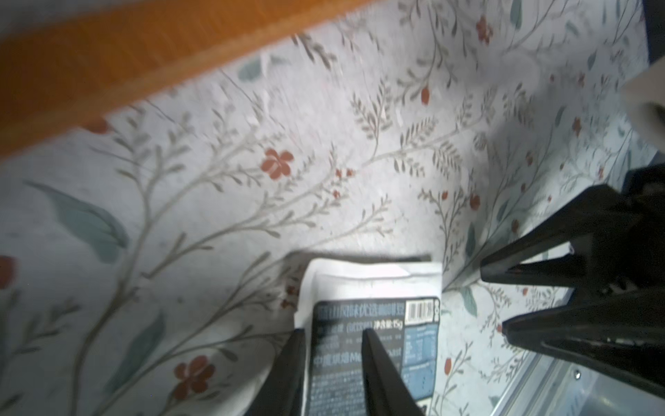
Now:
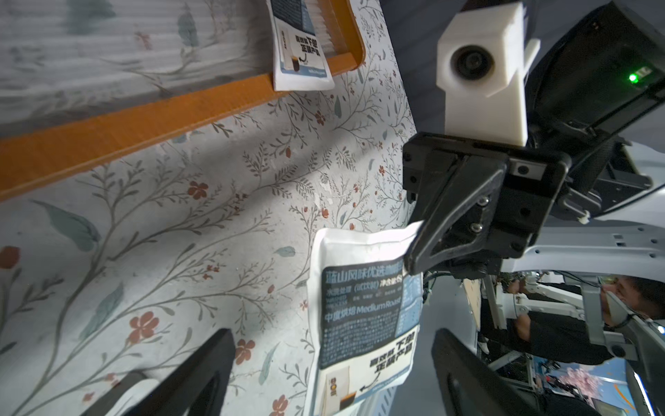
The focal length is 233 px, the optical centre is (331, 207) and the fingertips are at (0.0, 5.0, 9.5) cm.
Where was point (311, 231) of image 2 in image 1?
[451, 232]
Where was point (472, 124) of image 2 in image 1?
out of view
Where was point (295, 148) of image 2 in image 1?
[437, 88]
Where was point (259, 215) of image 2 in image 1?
[371, 205]
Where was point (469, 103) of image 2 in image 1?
out of view
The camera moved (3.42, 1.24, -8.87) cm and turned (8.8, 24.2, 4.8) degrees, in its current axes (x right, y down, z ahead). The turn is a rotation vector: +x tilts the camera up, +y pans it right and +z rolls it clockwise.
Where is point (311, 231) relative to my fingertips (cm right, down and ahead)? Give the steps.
Same point in image 1: (451, 232)
Lens distortion: small
Without the rotation = (451, 232) rotated by (-8.8, -24.2, -4.8) degrees = (348, 259)
Shift in x = 348 − 311 = 37 px
Pixels from centre = 348 − 331 = 17 px
Depth = (focal length × move right − pixels from centre × move ahead) / shift = (233 × 3.42 − 17 × (-8.87)) / 37 = (796.86 − (-150.79)) / 37 = 947.65 / 37 = 25.6 cm
Right of the camera = (x − centre x) × depth / focal length = (311 − 331) × 25.6 / 233 = -2.2 cm
Down from the camera = (y − centre y) × depth / focal length = (231 − 207) × 25.6 / 233 = 2.6 cm
From the fingertips = (right, down, depth) − fingertips = (-2.2, 2.6, 25.6) − (0.0, 5.0, 9.5) = (-2.2, -2.4, 16.1) cm
Would the fingertips close on that exact spot? no
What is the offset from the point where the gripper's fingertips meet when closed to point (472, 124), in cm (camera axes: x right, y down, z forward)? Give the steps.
Same point in image 1: out of view, so can't triangulate
Estimated depth ≈ 14.5 cm
Right of the camera ≈ 8.8 cm
Down from the camera ≈ -4.8 cm
From the fingertips = (right, down, depth) − fingertips = (8.8, -4.8, 14.5) − (0.0, 5.0, 9.5) = (8.8, -9.8, 5.0) cm
Would the fingertips close on that exact spot? no
